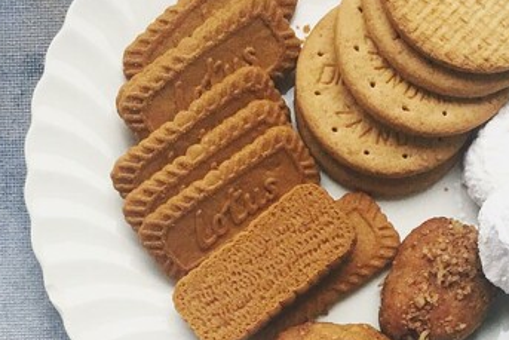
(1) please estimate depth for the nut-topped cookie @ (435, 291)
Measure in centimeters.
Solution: 55.3 cm
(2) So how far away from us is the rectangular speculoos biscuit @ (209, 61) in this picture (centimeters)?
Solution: 55.9 cm
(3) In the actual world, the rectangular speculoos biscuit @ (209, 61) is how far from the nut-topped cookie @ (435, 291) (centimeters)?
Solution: 11.1 cm
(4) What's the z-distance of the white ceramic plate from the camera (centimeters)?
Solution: 56.3 cm
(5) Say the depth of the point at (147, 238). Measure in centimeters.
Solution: 55.7 cm
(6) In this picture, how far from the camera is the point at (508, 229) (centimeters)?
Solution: 53.7 cm
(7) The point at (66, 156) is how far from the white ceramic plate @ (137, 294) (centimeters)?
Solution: 5.3 cm
